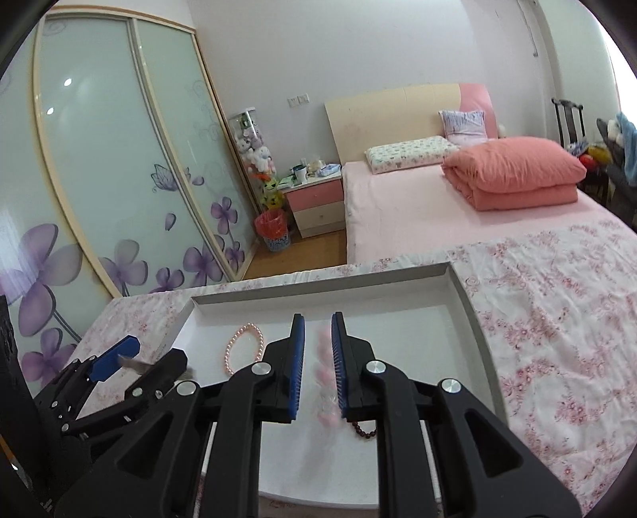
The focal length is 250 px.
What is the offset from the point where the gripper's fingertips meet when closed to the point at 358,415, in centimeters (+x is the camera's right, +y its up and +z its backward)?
(1.1, -1.1, 6.7)

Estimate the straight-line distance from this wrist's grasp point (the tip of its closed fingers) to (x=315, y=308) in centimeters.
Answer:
13.8

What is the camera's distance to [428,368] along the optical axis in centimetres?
17.3

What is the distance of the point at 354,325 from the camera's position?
237 mm

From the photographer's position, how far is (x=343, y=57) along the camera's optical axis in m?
1.49

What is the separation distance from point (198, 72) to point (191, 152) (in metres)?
0.87

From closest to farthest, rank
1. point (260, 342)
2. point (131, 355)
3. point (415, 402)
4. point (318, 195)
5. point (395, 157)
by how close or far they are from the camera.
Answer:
point (415, 402) → point (131, 355) → point (260, 342) → point (395, 157) → point (318, 195)

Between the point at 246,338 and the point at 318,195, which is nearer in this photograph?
the point at 246,338

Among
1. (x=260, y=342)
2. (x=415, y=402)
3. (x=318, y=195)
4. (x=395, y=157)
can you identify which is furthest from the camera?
(x=318, y=195)

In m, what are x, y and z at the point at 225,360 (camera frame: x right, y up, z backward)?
(-0.099, -0.109, -0.236)

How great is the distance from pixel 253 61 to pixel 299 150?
0.95 metres

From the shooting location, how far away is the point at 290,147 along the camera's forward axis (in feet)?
6.49

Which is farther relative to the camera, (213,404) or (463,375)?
(463,375)

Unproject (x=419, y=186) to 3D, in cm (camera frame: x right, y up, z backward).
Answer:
(55.7, 39.6, -122.4)

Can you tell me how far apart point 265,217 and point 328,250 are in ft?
2.06

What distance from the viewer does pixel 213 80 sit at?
5.347 feet

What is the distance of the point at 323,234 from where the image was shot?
201.8 cm

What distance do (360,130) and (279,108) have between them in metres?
0.71

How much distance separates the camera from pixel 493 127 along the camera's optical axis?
58.48 inches

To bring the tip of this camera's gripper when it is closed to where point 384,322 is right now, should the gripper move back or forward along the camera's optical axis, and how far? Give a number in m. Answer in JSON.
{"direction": "forward", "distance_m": 0.099}

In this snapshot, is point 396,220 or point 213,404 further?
point 396,220

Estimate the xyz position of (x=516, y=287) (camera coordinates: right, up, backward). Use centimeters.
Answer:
(21.4, -3.1, -20.0)

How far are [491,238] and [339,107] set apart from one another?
5.103ft

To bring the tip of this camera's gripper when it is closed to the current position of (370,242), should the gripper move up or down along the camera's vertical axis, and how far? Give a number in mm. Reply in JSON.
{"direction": "up", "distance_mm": 98}

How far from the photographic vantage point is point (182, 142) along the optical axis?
131.6cm

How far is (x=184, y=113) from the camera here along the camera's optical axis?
4.367ft

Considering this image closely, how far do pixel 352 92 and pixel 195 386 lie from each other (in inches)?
84.51
